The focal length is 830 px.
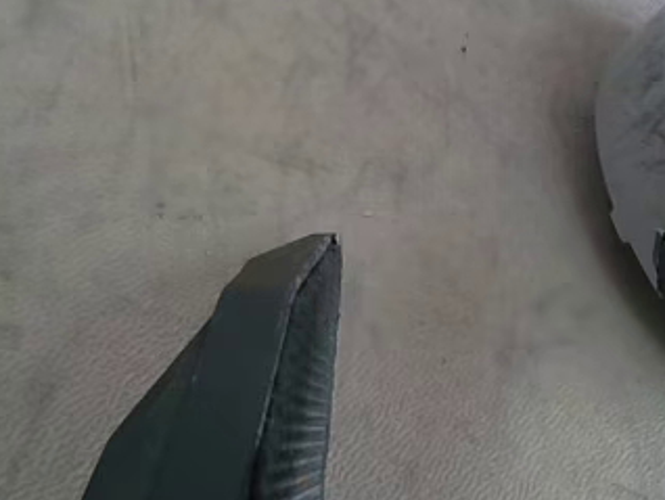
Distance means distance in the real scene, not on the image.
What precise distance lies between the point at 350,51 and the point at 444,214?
3.0 cm

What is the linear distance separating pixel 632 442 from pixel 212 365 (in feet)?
0.193

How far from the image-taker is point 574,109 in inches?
5.44

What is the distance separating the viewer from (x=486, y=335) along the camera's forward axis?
108mm

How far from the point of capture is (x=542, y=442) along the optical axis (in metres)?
0.102

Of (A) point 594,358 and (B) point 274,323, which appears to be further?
(A) point 594,358

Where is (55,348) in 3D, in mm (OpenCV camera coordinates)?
(-26, 9, 83)

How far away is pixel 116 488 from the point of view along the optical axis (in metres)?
0.069

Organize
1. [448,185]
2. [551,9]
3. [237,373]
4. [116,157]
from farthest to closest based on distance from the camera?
[551,9] → [448,185] → [116,157] → [237,373]

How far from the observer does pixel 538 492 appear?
99 mm

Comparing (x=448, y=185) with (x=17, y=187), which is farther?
(x=448, y=185)

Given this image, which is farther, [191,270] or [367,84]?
[367,84]

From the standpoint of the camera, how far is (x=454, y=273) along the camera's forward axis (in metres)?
0.112

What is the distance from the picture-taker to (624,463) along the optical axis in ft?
0.340

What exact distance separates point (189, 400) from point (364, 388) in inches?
1.12

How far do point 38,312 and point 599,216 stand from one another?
3.29 inches

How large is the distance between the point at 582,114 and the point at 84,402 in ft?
0.315

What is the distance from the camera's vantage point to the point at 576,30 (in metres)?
0.151

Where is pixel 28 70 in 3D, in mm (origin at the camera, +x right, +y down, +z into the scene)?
(-36, -22, 100)

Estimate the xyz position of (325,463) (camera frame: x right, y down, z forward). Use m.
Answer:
(-0.001, 0.022, 0.090)

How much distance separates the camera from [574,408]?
10.6cm

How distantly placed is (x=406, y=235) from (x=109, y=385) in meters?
0.047

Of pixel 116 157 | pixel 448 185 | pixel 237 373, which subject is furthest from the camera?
pixel 448 185
